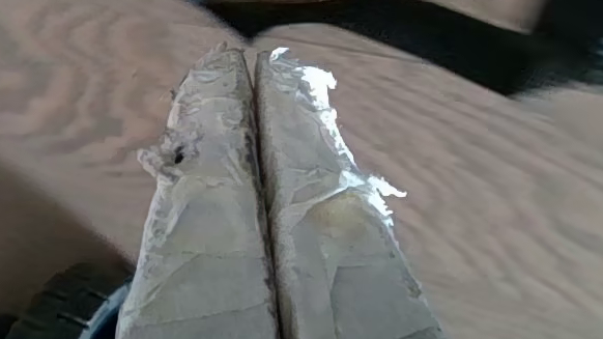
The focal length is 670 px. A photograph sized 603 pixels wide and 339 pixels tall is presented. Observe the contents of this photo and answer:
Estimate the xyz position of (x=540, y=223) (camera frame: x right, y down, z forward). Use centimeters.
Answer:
(11.5, 2.6, 35.7)

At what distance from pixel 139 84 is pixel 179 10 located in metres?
0.064

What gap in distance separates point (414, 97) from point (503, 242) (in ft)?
0.299

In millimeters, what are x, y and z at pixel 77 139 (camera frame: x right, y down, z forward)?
(-158, -20, 455)

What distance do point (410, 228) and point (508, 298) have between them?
0.205ft

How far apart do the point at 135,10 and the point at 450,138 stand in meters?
0.186

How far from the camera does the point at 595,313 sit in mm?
376

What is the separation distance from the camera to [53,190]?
1.633 ft

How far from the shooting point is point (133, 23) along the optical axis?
380 mm

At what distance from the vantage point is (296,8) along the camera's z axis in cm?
33.1

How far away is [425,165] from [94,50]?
209mm

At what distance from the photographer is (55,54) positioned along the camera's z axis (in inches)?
16.44

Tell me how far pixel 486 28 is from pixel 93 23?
0.228m

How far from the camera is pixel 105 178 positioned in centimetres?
46.7

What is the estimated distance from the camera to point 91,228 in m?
0.505

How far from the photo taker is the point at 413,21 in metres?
0.298

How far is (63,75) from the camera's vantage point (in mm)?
426

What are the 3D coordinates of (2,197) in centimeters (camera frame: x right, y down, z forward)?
(-24.9, 2.5, 53.1)
